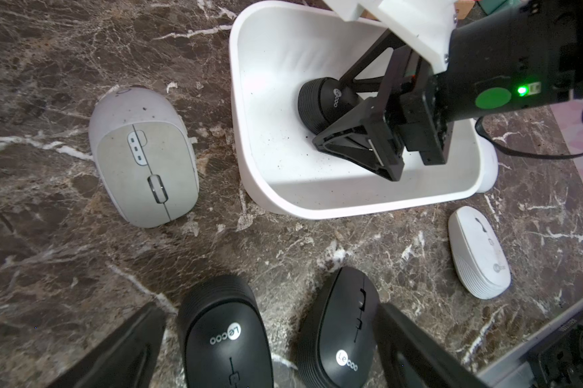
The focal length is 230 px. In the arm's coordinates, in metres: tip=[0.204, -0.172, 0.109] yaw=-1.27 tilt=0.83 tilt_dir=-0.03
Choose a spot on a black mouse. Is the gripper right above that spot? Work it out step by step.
Black mouse: pixel (323, 101)
Going straight down, the gripper lands at: (235, 292)
Error right in the image ≈ 0.072 m
Error up in the image ≈ 0.151 m
Image right, in the arm's axes = (cos(yaw), sin(yaw)) = (cos(-1.27), sin(-1.27)) = (0.296, -0.955)
Image up, in the arm's axes = (-sin(yaw), cos(yaw)) = (0.955, 0.296)
Move = error right * image right + error up * image up = 0.072 * (0.296, -0.955) + 0.151 * (0.955, 0.296) = (0.166, -0.024) m
Goal = tip + move = (0.204, -0.172) + (0.166, -0.024) = (0.370, -0.196) m
Distance to move = sqrt(0.166^2 + (-0.024)^2) = 0.168 m
Lined up (within 0.02 m)? 0.168 >= 0.02, so no
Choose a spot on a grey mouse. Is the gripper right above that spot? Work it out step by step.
Grey mouse: pixel (144, 156)
Going straight down, the gripper lands at: (235, 292)
Error right in the image ≈ -0.068 m
Error up in the image ≈ 0.083 m
Image right, in the arm's axes = (cos(yaw), sin(yaw)) = (cos(-1.27), sin(-1.27)) = (0.296, -0.955)
Image up, in the arm's axes = (-sin(yaw), cos(yaw)) = (0.955, 0.296)
Move = error right * image right + error up * image up = -0.068 * (0.296, -0.955) + 0.083 * (0.955, 0.296) = (0.059, 0.090) m
Goal = tip + move = (0.204, -0.172) + (0.059, 0.090) = (0.263, -0.082) m
Distance to move = sqrt(0.059^2 + 0.090^2) = 0.108 m
Lined up (within 0.02 m)? 0.108 >= 0.02, so no
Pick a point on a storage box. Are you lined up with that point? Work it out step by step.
Storage box: pixel (237, 90)
Going straight down, the gripper lands at: (235, 292)
Error right in the image ≈ -0.013 m
Error up in the image ≈ 0.120 m
Image right, in the arm's axes = (cos(yaw), sin(yaw)) = (cos(-1.27), sin(-1.27)) = (0.296, -0.955)
Image up, in the arm's axes = (-sin(yaw), cos(yaw)) = (0.955, 0.296)
Move = error right * image right + error up * image up = -0.013 * (0.296, -0.955) + 0.120 * (0.955, 0.296) = (0.111, 0.048) m
Goal = tip + move = (0.204, -0.172) + (0.111, 0.048) = (0.315, -0.124) m
Distance to move = sqrt(0.111^2 + 0.048^2) = 0.121 m
Lined up (within 0.02 m)? 0.121 >= 0.02, so no
